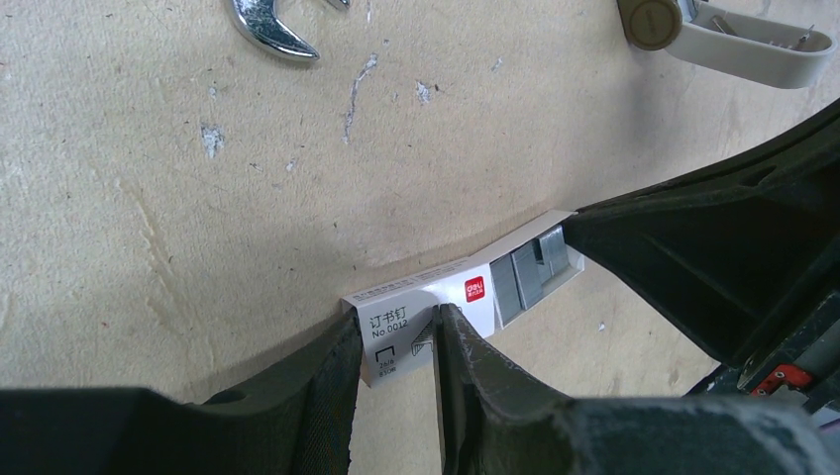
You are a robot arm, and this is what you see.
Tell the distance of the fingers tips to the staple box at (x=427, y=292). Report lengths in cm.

1.1

